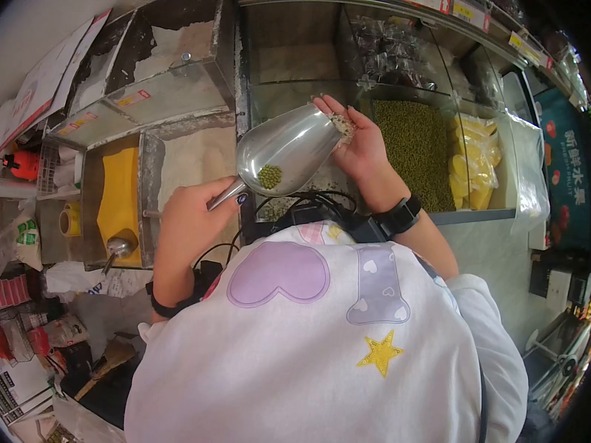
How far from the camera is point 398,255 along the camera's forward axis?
181 mm

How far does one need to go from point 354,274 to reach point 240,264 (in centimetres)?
9.6

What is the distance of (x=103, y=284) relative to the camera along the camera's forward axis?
1030 mm

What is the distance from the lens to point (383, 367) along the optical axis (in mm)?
127

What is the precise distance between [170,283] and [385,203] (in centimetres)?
28.2

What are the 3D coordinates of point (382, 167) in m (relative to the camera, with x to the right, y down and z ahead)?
(0.116, -0.070, 0.279)

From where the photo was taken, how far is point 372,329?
0.141m

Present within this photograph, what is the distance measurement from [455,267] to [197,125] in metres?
0.677

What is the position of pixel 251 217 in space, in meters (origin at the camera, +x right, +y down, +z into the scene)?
(-0.091, -0.008, 0.472)

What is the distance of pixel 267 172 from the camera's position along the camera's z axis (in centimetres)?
30.1

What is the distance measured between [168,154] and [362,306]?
2.291 ft

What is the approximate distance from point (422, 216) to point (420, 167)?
0.375 m

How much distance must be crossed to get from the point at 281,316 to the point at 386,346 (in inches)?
3.18

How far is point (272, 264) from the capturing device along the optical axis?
18.2 centimetres

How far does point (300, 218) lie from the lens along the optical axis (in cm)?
33.5

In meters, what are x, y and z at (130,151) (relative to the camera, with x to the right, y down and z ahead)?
(-0.568, -0.247, 0.609)

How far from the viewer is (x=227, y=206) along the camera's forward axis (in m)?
0.245

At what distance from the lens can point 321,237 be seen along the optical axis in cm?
24.1
